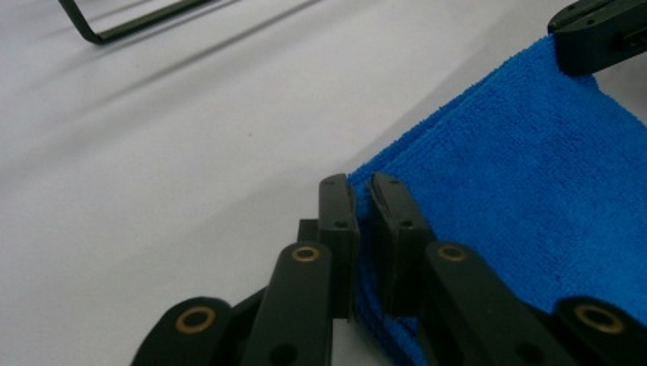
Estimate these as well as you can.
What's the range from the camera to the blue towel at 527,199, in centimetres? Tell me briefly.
Its depth is about 11.3 cm.
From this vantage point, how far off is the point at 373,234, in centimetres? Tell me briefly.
The point at 373,234 sits about 8.9 cm away.
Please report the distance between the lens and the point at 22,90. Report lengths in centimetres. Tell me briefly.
11.9 cm or so.
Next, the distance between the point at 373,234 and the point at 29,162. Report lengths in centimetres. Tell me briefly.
Approximately 11.4 cm.
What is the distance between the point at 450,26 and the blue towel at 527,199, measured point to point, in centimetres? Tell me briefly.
About 11.1 cm, straight-line.
